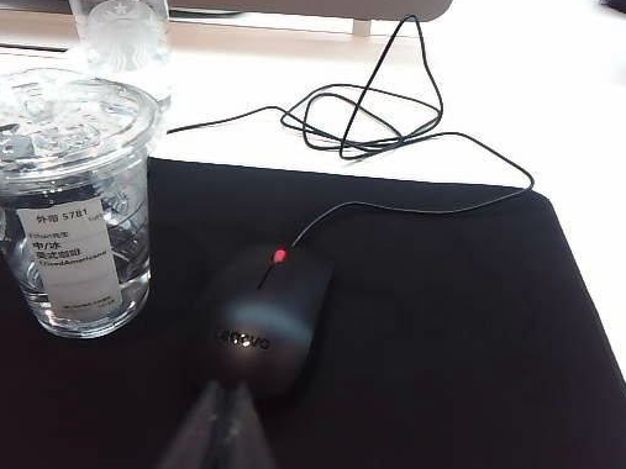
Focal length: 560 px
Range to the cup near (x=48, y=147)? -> 22.6cm
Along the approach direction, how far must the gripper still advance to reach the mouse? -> 13.1cm
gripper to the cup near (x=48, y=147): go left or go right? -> left
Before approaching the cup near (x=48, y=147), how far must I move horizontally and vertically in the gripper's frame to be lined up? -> left by 8.8cm; down by 2.2cm
